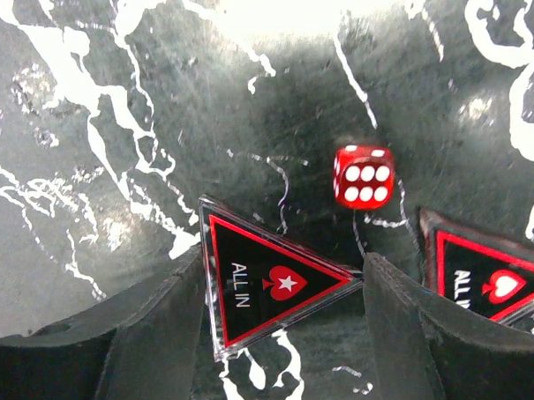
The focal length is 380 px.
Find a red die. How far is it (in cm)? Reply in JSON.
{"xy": [364, 162], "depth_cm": 12.0}
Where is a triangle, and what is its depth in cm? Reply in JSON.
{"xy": [274, 281], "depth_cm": 14.8}
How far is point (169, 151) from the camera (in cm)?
13.6
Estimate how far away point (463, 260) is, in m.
0.144
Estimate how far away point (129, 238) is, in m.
0.149
